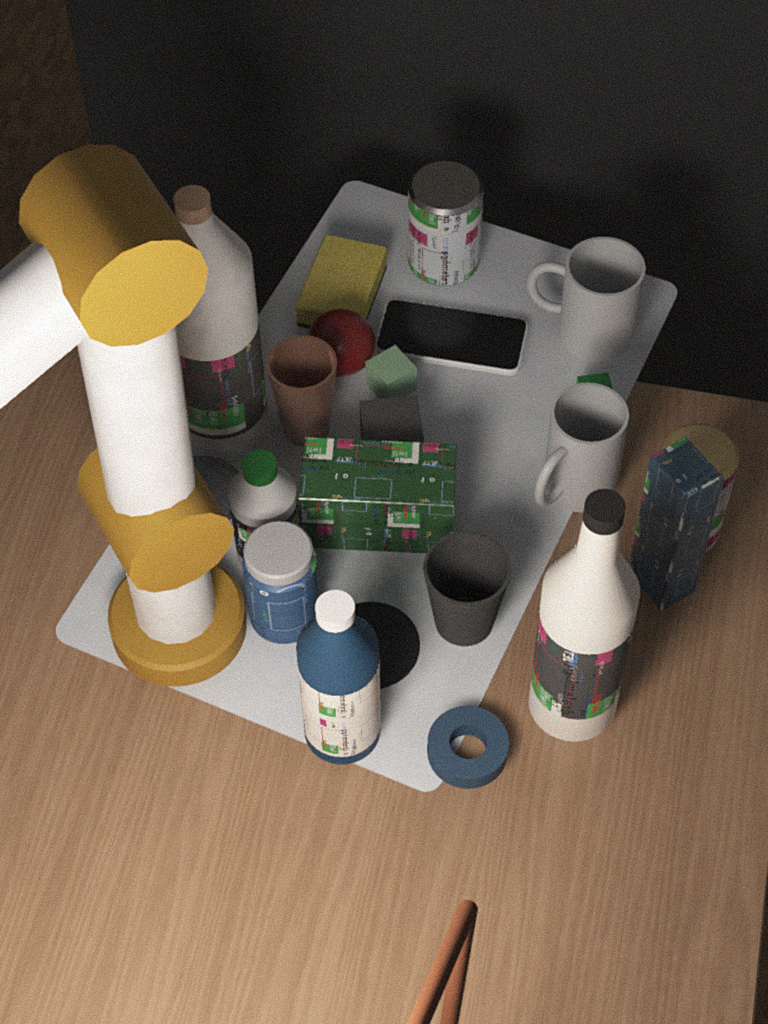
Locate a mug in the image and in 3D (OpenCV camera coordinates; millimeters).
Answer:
(578, 458), at (173, -48, 1575)

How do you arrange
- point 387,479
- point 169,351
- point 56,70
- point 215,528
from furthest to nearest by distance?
1. point 56,70
2. point 387,479
3. point 215,528
4. point 169,351

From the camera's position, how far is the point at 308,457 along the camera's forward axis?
1.582 meters

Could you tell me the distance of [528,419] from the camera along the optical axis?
1704 millimetres

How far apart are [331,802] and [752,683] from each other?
382 millimetres

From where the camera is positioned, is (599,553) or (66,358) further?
(66,358)

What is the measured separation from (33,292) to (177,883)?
537 mm

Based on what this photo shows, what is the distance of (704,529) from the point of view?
59.15 inches

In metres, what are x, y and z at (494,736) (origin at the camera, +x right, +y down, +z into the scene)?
(0.093, 0.189, 1.492)

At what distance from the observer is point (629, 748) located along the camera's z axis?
4.946 feet

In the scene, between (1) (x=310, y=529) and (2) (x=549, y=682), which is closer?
(2) (x=549, y=682)

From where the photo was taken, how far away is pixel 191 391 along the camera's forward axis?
62.64 inches

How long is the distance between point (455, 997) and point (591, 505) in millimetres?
367

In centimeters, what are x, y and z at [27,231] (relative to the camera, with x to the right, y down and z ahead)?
(-23.6, -18.6, 117.2)

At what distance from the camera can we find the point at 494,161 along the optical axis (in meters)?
1.986

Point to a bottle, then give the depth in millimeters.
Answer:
(221,340), 1531 millimeters

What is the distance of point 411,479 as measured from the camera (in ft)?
5.144

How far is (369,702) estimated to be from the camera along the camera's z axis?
1.431 meters

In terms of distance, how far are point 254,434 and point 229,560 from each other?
0.419 ft
